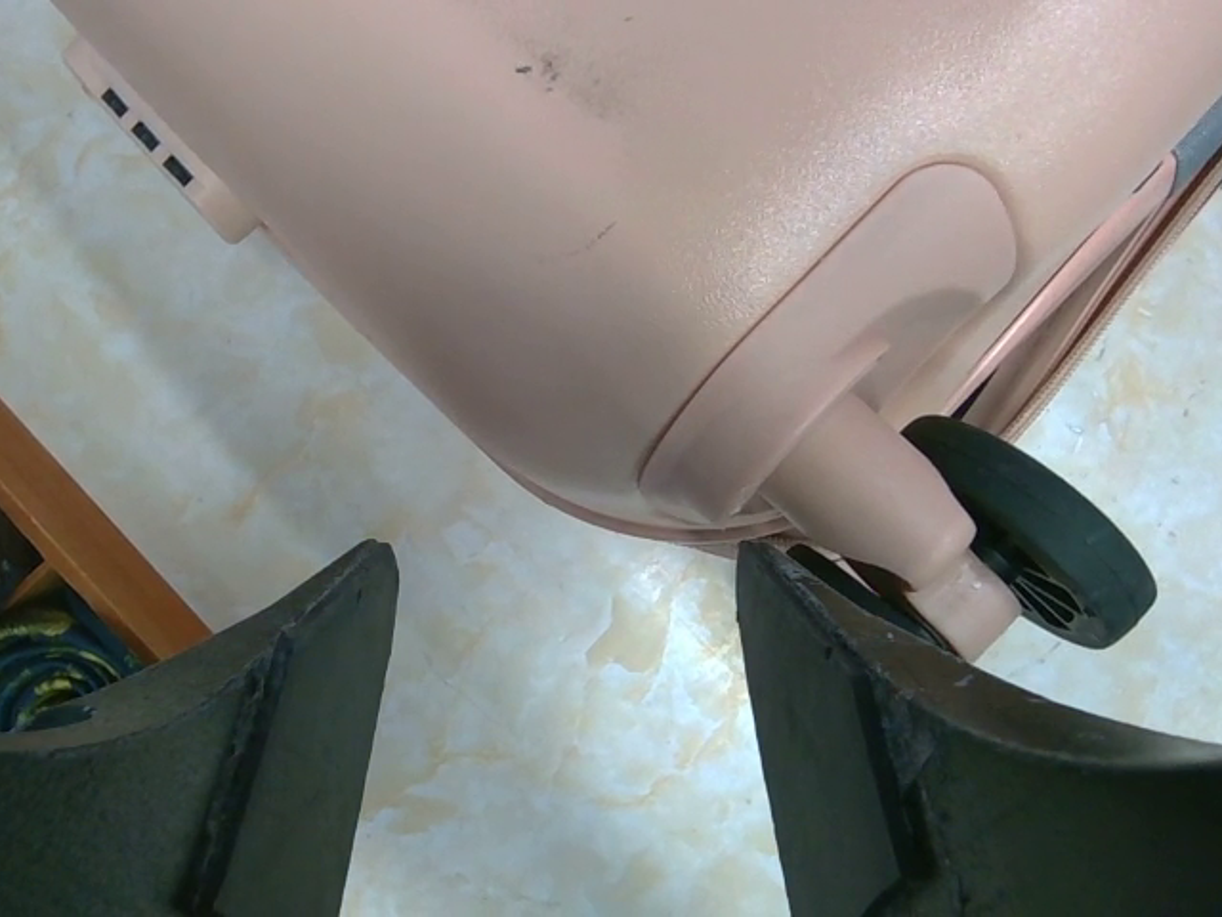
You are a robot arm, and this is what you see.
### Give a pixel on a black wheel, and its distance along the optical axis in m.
(1039, 526), 0.14 m

